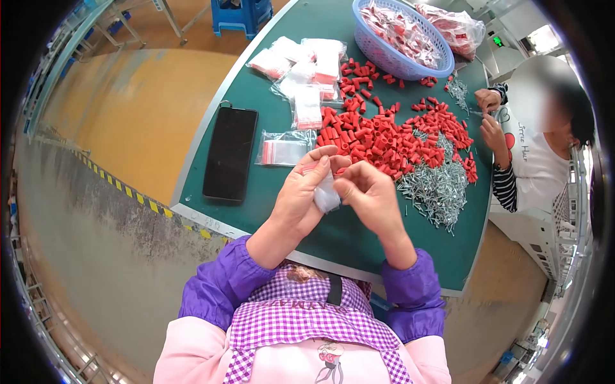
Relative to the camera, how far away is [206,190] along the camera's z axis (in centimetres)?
30.1

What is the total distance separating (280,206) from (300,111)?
0.182m

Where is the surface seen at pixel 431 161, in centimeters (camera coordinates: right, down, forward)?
(25.9, -8.1, 34.4)

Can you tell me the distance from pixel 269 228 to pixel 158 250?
3.948 feet

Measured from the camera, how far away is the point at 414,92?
38.0cm

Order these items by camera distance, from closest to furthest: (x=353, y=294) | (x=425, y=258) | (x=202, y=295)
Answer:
(x=202, y=295) < (x=425, y=258) < (x=353, y=294)

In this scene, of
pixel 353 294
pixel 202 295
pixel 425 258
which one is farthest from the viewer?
pixel 353 294

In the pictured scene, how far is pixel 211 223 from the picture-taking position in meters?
0.317

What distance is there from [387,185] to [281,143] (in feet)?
0.608

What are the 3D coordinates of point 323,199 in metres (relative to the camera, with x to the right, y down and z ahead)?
(0.023, -0.001, 0.278)

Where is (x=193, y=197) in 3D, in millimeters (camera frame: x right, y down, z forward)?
(-203, -7, 312)

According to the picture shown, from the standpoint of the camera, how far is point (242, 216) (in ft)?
1.074

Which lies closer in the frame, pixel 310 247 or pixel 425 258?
pixel 425 258

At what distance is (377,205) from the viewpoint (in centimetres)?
24.2

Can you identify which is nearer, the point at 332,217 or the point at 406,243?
the point at 406,243

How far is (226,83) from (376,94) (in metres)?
0.317

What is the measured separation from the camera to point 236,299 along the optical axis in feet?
0.860

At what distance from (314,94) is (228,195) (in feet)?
0.779

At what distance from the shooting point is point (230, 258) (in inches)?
10.37

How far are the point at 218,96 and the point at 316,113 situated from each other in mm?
195

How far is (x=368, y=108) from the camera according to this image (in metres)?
0.358

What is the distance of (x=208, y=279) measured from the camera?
0.262 meters

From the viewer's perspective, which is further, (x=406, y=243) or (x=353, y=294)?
(x=353, y=294)
